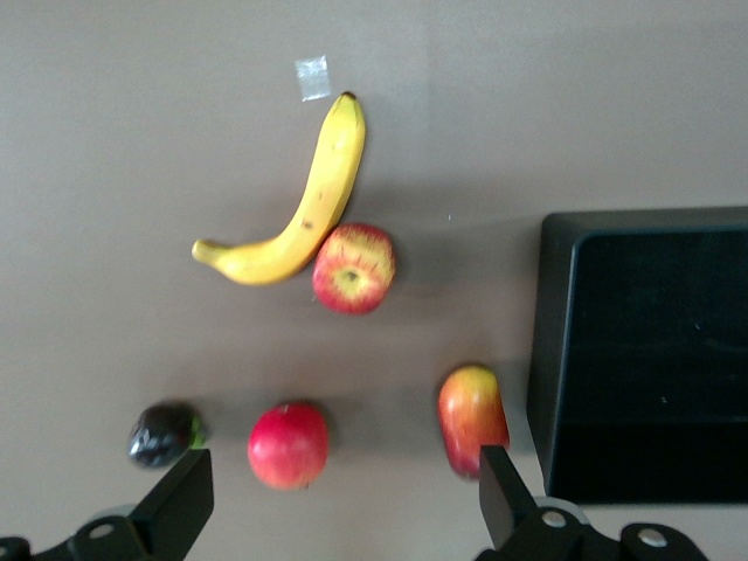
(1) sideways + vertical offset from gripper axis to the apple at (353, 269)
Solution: Shift 0.9 cm left and 5.8 cm up.
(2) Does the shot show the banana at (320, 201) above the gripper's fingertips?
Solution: Yes.
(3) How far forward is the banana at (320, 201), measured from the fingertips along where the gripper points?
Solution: 20.8 cm more.
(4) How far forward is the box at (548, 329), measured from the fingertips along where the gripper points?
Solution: 21.0 cm more.
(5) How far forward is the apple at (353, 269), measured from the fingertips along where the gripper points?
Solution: 19.4 cm more.
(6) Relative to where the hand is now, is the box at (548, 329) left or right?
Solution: From what I can see, right.
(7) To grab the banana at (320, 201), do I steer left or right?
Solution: Left, that's it.
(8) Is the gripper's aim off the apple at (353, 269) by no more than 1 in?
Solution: no
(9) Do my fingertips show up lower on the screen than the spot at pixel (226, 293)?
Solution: Yes.
